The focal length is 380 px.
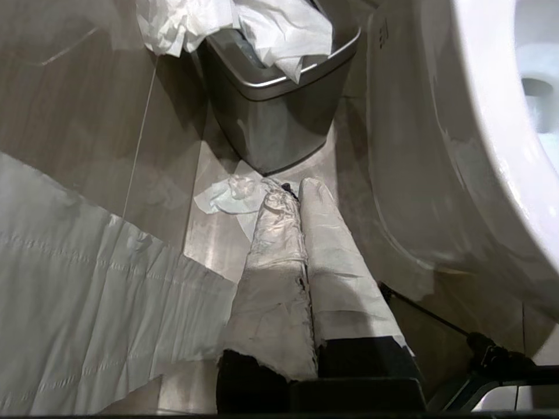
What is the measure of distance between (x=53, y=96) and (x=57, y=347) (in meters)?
0.20

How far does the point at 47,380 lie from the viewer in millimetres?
141

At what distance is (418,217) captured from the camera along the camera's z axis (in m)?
0.58

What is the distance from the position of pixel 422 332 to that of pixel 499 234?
0.41m

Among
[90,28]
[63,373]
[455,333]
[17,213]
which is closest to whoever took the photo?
[17,213]

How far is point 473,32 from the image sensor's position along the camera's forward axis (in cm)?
32.1

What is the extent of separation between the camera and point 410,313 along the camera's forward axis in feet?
2.23

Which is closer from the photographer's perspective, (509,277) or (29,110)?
(29,110)

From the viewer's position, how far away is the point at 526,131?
0.30 meters

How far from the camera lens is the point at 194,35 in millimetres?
459

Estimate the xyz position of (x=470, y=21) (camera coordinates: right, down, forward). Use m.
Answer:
(0.158, -0.156, 0.323)

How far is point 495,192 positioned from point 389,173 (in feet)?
1.20

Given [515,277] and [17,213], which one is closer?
[17,213]

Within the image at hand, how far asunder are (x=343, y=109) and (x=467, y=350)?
0.51 metres

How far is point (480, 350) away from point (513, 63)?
0.39m

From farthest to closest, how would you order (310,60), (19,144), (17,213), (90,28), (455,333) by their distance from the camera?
(455,333) → (310,60) → (90,28) → (19,144) → (17,213)

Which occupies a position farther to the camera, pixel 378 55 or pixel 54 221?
pixel 378 55

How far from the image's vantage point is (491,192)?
1.001 feet

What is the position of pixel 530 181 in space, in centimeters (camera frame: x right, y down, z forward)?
(18.5, -2.1, 28.8)

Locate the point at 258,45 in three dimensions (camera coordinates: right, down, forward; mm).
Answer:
(-27, -204, 470)

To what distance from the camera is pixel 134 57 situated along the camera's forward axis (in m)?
0.41

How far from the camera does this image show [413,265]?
27.40 inches

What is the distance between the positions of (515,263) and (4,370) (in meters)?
0.35
